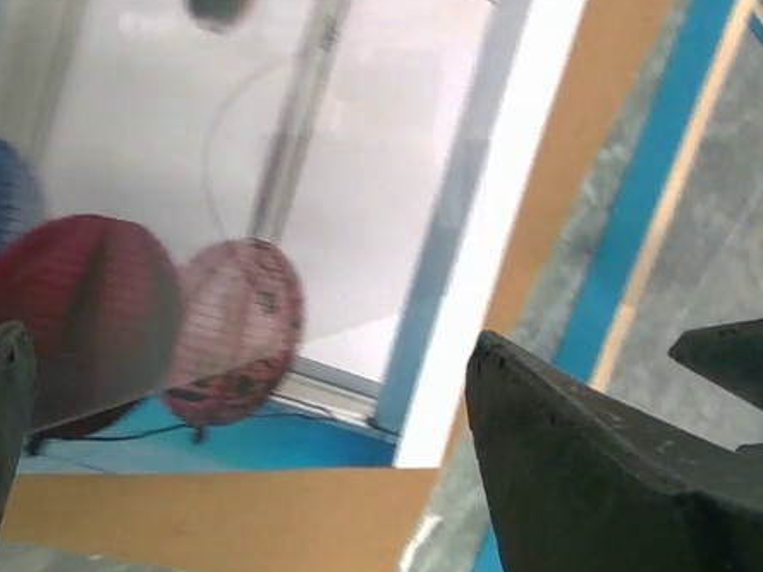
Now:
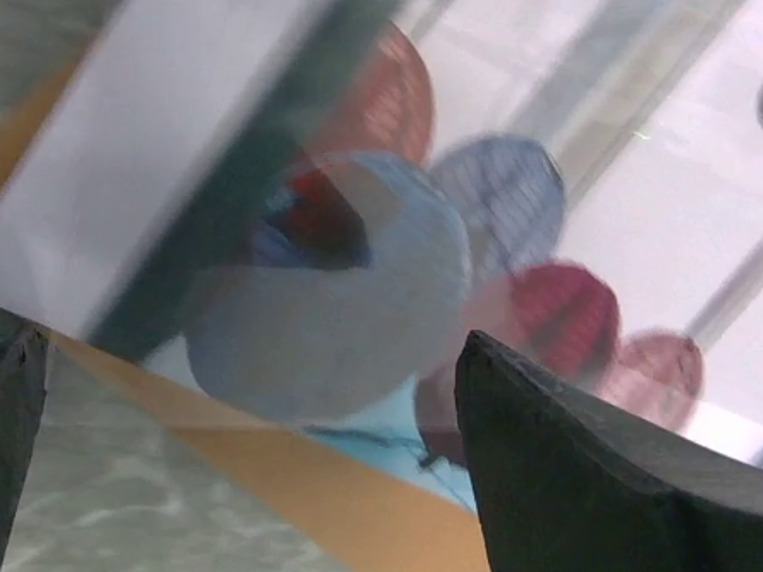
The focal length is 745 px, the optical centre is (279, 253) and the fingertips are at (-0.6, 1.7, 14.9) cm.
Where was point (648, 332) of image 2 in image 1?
[205, 247]
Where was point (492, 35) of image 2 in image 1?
out of view
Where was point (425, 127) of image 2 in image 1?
out of view
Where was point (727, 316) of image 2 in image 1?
[283, 207]
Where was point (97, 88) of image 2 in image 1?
out of view
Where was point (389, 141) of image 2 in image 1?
out of view
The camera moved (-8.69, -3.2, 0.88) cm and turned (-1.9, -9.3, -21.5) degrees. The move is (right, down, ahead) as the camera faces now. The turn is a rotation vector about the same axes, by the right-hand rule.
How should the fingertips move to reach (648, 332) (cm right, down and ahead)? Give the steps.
In image 1: (205, 247)
Lens distortion: small
Without the rotation = (205, 247) rotated by (1.9, 9.3, 21.5) degrees = (335, 219)
Shift in x = 335 - 648 = -313 px
Pixels from centre = 335 - 279 = 56 px
Depth = (focal length * move right - pixels from centre * move ahead) / shift = (745 * (-8.69) - 56 * 0.88) / (-313) = (-6474.05 - 49.28) / (-313) = -6523.33 / (-313) = 20.8 cm
Right of the camera = (x - centre x) * depth / focal length = (648 - 279) * 20.8 / 745 = 10.3 cm
Down from the camera = (y - centre y) * depth / focal length = (332 - 253) * 20.8 / 745 = 2.2 cm
From the fingertips = (right, down, depth) - fingertips = (10.3, 2.2, 20.8) - (-0.6, 1.7, 14.9) = (10.9, 0.5, 5.9) cm
Would the fingertips close on that exact spot? no
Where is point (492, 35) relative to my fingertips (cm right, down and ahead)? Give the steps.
In image 1: out of view, so can't triangulate
Estimated depth ~ 15.3 cm
Right of the camera = (x - centre x) * depth / focal length = (492 - 279) * 15.3 / 745 = 4.4 cm
Down from the camera = (y - centre y) * depth / focal length = (35 - 253) * 15.3 / 745 = -4.5 cm
From the fingertips = (right, down, depth) - fingertips = (4.4, -4.5, 15.3) - (-0.6, 1.7, 14.9) = (5.0, -6.2, 0.4) cm
Would the fingertips close on that exact spot? no
